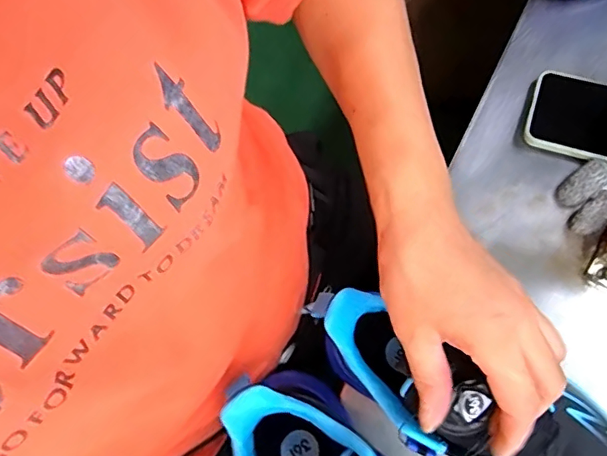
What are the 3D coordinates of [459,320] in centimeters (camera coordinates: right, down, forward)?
(7.4, 4.4, 23.9)

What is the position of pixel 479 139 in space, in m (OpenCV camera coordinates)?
(0.158, -0.080, 0.449)

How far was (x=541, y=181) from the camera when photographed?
422mm

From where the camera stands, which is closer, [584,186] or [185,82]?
[185,82]

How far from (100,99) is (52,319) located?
8.0 centimetres

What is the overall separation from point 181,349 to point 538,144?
33.0 cm

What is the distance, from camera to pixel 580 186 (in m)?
0.399

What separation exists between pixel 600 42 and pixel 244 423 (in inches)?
17.82

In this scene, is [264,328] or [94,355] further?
[264,328]

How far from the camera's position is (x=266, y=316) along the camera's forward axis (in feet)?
1.162

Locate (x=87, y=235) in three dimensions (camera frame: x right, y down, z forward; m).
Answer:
(-0.072, 0.003, 0.186)

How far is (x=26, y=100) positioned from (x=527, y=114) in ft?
1.284

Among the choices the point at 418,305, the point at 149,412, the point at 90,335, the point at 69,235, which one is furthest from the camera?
the point at 149,412

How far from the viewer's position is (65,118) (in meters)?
0.179

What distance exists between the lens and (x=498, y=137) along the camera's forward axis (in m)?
0.449

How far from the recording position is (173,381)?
0.941 ft

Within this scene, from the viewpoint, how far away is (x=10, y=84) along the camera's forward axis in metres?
0.160

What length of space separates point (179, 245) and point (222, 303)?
0.074 meters

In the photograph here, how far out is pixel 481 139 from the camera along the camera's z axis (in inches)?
17.71

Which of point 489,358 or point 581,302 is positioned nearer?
point 489,358

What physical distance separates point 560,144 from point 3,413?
41.0 centimetres

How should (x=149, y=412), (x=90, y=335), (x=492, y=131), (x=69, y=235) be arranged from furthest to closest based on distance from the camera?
(x=492, y=131), (x=149, y=412), (x=90, y=335), (x=69, y=235)

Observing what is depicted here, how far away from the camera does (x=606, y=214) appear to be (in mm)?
389
